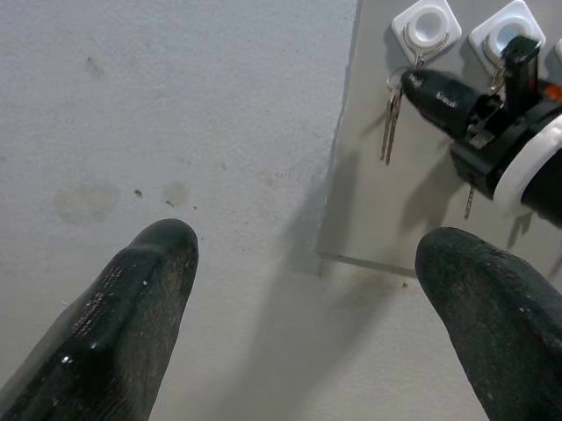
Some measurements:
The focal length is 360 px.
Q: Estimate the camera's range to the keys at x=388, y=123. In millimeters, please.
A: 296 millimeters
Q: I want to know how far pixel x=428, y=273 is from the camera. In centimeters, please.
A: 9.7 centimeters
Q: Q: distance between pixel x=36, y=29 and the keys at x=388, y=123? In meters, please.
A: 0.329 meters
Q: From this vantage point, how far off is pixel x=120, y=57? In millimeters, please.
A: 319 millimeters
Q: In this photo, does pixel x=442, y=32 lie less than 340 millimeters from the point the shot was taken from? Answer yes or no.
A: yes
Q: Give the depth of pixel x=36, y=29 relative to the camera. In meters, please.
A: 0.325 meters
